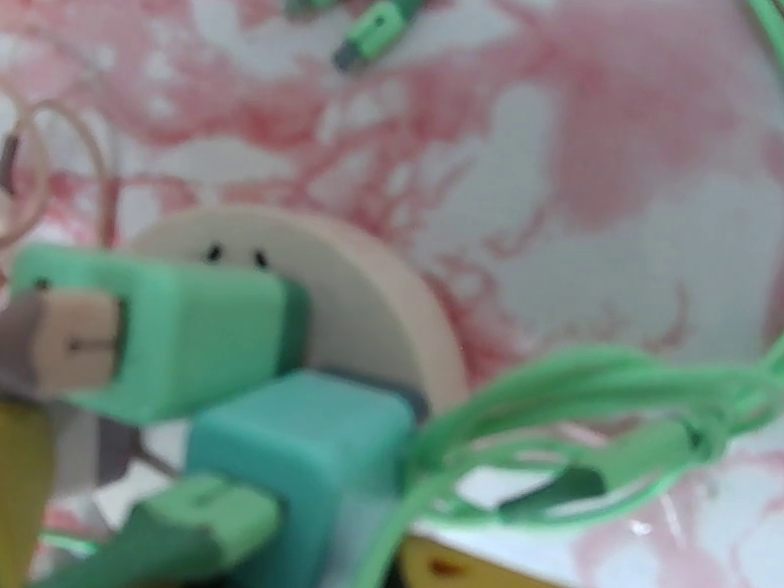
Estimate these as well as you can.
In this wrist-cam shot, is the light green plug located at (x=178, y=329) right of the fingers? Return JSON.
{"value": false}
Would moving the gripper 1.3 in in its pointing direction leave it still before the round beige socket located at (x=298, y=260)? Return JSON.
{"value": true}
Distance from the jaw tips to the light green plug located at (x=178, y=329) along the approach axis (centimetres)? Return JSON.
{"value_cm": 3.0}
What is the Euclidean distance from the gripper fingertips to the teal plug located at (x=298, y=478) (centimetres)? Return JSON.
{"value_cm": 1.7}
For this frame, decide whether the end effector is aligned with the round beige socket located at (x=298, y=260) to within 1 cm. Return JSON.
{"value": false}
